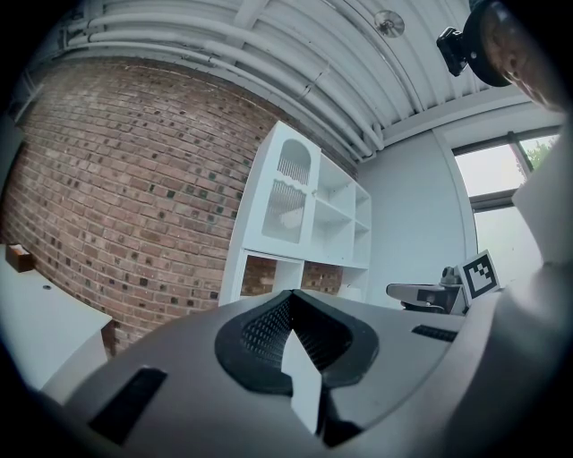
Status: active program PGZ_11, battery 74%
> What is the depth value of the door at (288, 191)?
57.5 cm
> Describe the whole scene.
A black gripper sits at the bottom centre of a fisheye view, in front of a white surface. Behind it, a tall white cabinet with open shelves stands near a red-brown brick wall, under a white ceiling with pipes running across it. On the right there is a window, a black-and-white square marker, and part of a person at the edge.
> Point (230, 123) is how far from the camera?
75.3 cm
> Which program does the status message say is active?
PGZ_11
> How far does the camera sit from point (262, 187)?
50.4 cm
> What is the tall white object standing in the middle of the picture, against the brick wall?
A cabinet with open shelves
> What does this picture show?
It is a fisheye view from a gripper's camera of a room with a brick wall, a tall white cabinet and a white ceiling with exposed pipes.
